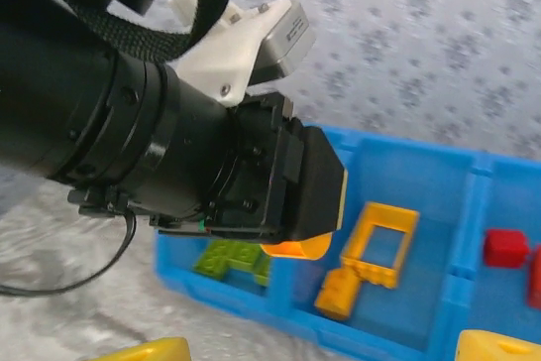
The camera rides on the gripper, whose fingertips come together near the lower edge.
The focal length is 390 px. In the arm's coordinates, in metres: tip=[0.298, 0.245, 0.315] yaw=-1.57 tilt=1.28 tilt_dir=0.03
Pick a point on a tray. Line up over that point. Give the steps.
Tray: at (466, 216)
Going straight down, the gripper lands: below the picture
Error right in the picture ≈ 0.122 m
Error up in the picture ≈ 0.216 m
Picture right, in the arm's axes = (cos(yaw), sin(yaw)) = (cos(-1.57), sin(-1.57)) = (0.001, -1.000)
Picture up, in the arm's axes = (-sin(yaw), cos(yaw)) = (1.000, 0.001)
Move = error right × picture right + error up × picture up = 0.122 × (0.001, -1.000) + 0.216 × (1.000, 0.001) = (0.216, -0.122) m
Goal = tip + move = (0.298, 0.245) + (0.216, -0.122) = (0.514, 0.123) m
Length of the move = √(0.216² + (-0.122)²) = 0.248 m
Lined up to begin with (within 0.02 m)? 0.248 ≥ 0.02, so no
